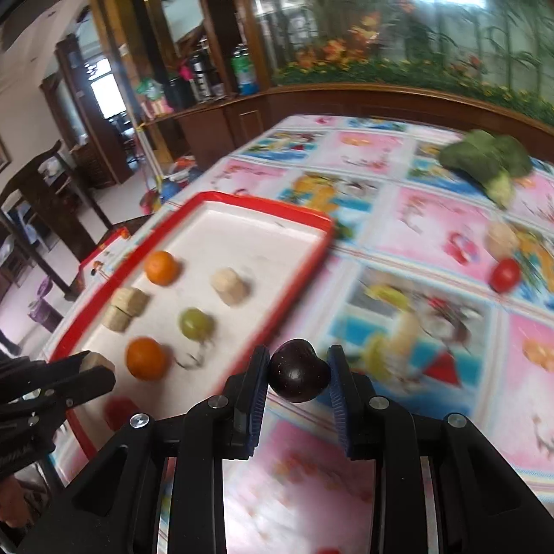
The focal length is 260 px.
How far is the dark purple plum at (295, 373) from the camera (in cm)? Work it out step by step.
Physical span: about 2.5 cm
Edges: (274, 392), (317, 355)
Span in pixels = sqrt((317 - 274)^2 + (392 - 355)^2) = 57 px
Depth = focal length * physical span / span in pixels = 260 * 2.5 / 57 = 11.4 cm
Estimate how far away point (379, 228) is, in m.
0.255
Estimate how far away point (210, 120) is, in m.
1.197
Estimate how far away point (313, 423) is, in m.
0.154
